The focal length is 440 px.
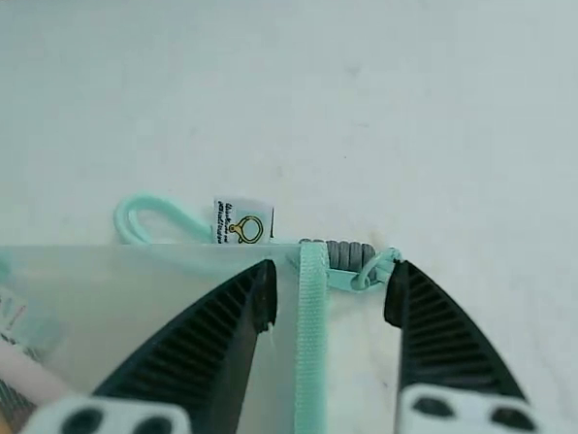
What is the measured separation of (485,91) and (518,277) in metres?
0.115

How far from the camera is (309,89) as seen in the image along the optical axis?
0.869 ft

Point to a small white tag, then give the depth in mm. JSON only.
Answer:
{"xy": [241, 221], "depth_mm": 203}

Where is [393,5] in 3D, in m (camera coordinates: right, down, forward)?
(0.071, -0.144, 0.295)

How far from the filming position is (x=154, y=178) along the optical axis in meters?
0.244

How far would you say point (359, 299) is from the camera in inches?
7.79

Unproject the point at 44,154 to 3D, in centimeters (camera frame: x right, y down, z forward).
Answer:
(-14.3, -3.6, 26.0)

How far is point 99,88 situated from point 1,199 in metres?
0.089

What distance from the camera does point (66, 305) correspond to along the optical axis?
8.03 inches

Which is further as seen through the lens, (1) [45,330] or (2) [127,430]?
(1) [45,330]

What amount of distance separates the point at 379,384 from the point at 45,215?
0.627 ft

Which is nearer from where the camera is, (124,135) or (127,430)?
(127,430)

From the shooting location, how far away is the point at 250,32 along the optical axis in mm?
297

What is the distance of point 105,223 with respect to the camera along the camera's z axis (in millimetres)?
232

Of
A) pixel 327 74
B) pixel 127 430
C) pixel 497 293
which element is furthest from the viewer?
pixel 327 74

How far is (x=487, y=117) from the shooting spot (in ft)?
0.793

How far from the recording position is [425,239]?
209 mm

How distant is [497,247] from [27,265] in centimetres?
22.5
